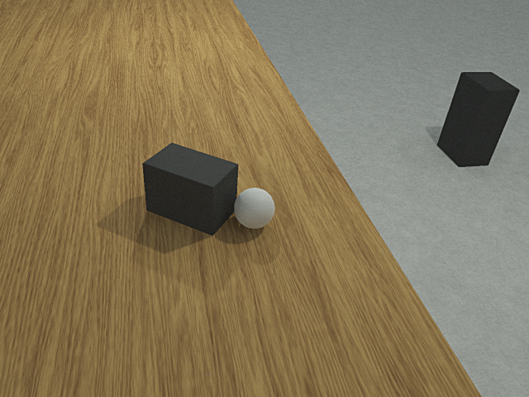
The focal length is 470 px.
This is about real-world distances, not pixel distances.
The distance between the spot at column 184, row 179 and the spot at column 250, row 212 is 7.3 cm.
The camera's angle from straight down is 54 degrees.
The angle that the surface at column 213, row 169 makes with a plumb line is 90 degrees.
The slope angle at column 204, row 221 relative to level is 90 degrees.
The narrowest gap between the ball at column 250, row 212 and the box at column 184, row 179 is 0.6 cm.
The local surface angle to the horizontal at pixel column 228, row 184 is 90 degrees.
